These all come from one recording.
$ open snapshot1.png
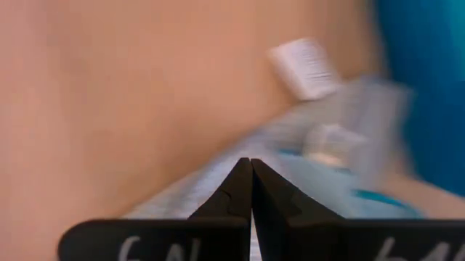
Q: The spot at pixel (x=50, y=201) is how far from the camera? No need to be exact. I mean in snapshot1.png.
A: 16cm.
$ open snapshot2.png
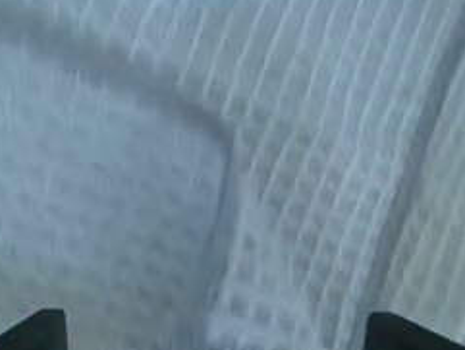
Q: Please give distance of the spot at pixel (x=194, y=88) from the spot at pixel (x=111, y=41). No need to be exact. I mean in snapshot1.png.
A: 7cm.
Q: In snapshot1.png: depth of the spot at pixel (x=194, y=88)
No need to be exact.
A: 17cm.
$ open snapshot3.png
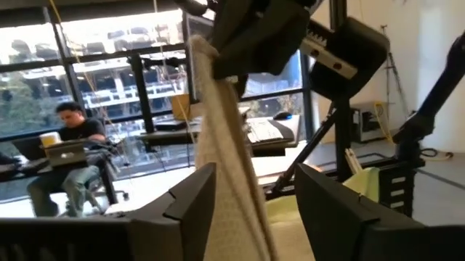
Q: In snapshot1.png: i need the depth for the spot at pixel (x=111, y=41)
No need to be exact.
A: 16cm.
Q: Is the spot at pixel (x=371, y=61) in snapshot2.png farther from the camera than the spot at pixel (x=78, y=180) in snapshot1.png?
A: Yes.
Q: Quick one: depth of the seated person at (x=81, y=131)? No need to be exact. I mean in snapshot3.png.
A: 234cm.
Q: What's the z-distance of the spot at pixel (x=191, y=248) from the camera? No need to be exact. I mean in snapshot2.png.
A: 17cm.
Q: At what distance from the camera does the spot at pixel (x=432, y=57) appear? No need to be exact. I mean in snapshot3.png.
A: 281cm.
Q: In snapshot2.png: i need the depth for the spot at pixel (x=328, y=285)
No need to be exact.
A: 19cm.
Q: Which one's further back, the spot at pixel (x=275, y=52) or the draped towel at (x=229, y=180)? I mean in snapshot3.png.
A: The spot at pixel (x=275, y=52).
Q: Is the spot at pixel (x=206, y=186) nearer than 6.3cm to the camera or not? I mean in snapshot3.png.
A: No.
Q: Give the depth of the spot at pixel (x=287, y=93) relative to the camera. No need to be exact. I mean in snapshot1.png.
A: 19cm.
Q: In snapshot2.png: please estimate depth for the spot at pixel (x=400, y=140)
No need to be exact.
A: 20cm.
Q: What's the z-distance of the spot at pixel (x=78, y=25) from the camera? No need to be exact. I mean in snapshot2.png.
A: 16cm.
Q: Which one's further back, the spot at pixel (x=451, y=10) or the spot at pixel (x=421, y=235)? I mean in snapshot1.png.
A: The spot at pixel (x=451, y=10).
